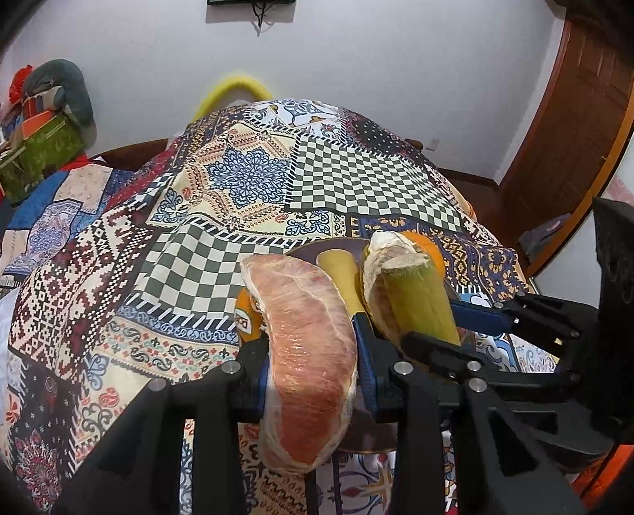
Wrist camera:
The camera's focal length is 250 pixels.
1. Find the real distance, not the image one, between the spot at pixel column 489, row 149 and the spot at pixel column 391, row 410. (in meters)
2.20
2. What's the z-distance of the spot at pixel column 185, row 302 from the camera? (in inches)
7
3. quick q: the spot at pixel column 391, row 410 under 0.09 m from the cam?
yep
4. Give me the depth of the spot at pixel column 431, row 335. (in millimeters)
130
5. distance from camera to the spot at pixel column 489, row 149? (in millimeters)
1537
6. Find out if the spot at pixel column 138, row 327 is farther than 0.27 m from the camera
nope
